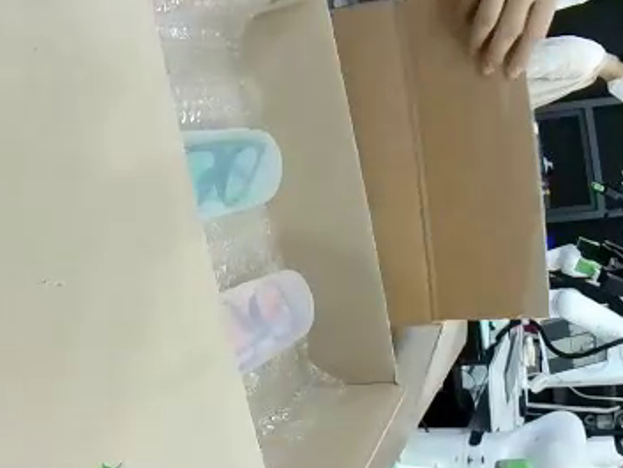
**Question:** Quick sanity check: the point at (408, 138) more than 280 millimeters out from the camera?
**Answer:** Yes.

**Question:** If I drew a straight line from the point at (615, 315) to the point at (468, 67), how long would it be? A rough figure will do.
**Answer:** Approximately 1999 millimeters.

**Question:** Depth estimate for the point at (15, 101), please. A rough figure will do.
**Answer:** Approximately 240 millimeters.

